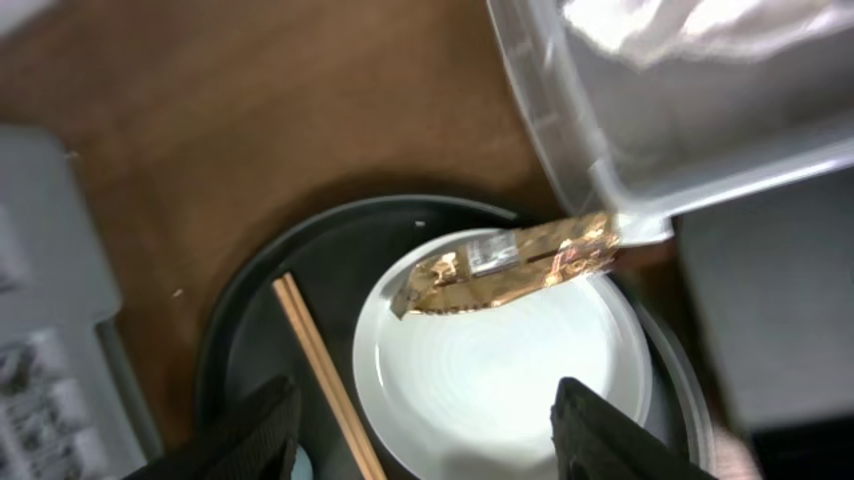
gripper has to go left to reach the round tray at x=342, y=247? (yes/no) -> yes
Project the fingertip-to-white plate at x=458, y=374 vector onto the approach axis: how long is it, in millimeters? Number only. -> 165
Estimate the left/right move needed to align the gripper with the white plate. Measure in millimeters. Number only. Use signs: + is right. -> 24
